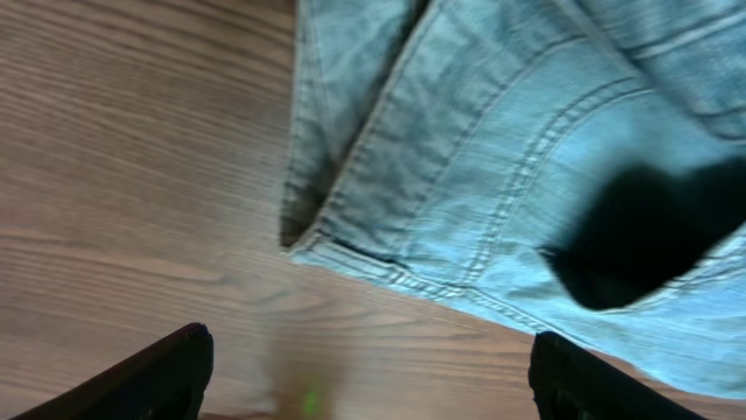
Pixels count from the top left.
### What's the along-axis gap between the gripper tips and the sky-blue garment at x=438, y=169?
approximately 107 mm

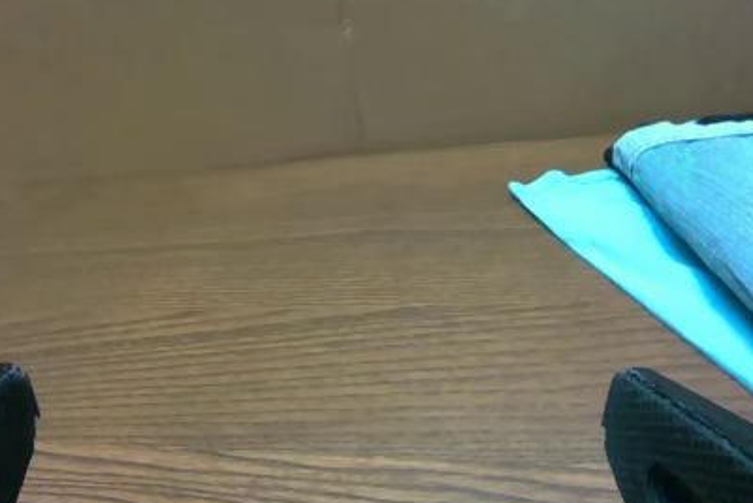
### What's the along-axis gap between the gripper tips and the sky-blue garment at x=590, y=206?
approximately 343 mm

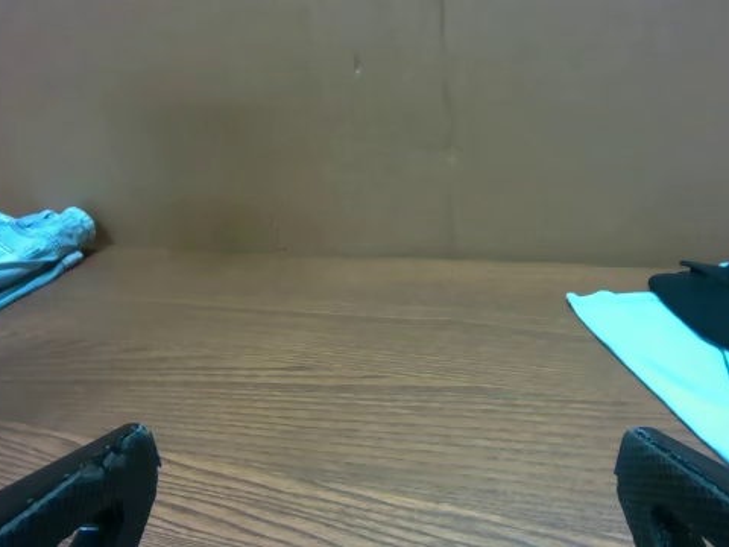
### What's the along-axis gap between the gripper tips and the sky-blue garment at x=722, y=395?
approximately 222 mm

